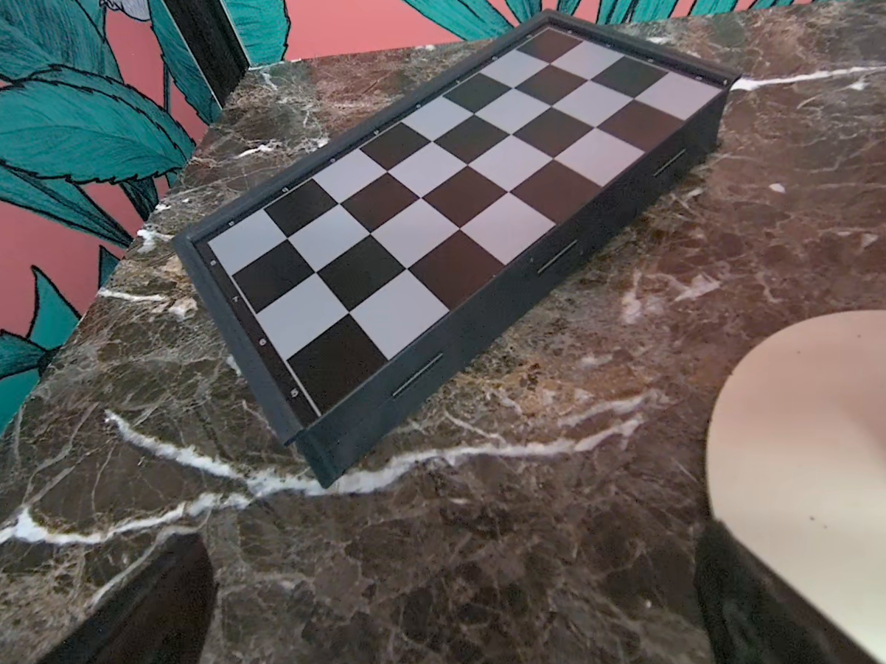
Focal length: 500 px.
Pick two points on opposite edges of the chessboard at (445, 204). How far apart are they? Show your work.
Real span ~ 24.1 cm
Edge pixels: (236, 338), (674, 59)
Apparent span = sqrt((674 - 236)**2 + (338 - 59)**2) = 519 px
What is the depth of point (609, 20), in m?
0.392
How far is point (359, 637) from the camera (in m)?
0.153
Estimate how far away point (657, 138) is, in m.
0.218
